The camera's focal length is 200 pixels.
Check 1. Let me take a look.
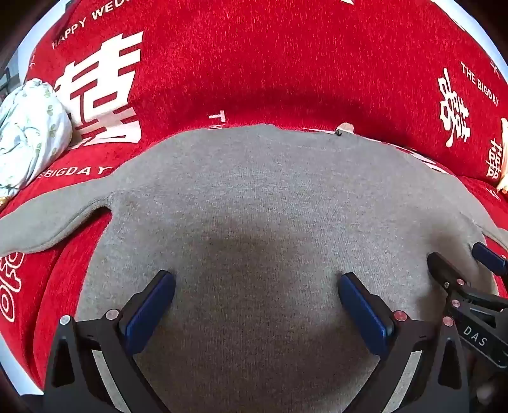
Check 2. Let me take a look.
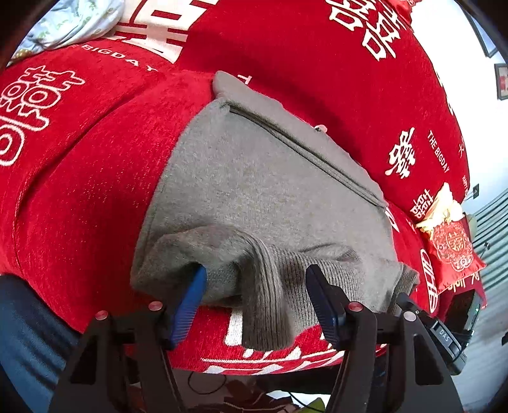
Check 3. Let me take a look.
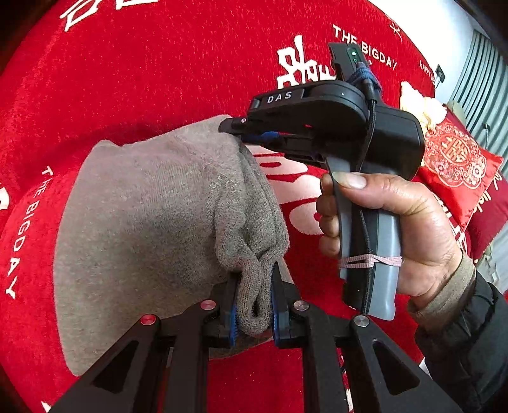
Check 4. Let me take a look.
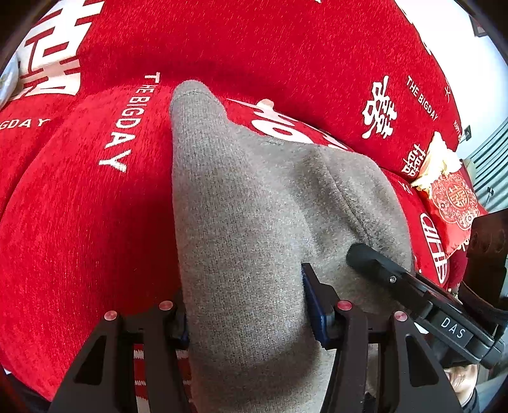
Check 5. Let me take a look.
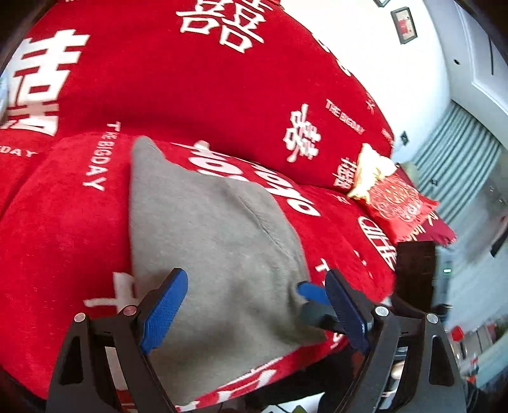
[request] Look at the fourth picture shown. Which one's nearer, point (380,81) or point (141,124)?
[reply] Point (141,124)
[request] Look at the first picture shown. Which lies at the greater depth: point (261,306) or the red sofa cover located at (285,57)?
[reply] The red sofa cover located at (285,57)
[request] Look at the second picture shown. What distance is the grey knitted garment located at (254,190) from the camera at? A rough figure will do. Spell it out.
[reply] Eighteen centimetres
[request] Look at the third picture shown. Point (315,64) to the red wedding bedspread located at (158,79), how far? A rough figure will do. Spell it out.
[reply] Thirty-one centimetres
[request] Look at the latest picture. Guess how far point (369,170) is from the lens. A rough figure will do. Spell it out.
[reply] Eighty-seven centimetres
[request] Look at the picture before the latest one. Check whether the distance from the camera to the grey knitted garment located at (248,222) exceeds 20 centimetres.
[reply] No
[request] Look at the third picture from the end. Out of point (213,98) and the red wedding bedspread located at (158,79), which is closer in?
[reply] The red wedding bedspread located at (158,79)
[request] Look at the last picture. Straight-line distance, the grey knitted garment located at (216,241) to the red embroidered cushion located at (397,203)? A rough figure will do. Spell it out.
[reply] Ninety-seven centimetres
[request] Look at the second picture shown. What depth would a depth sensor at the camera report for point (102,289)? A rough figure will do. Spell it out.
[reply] Nine centimetres
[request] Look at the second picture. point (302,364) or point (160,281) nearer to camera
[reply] Point (160,281)
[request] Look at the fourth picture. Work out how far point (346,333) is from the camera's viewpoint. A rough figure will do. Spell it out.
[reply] Six centimetres
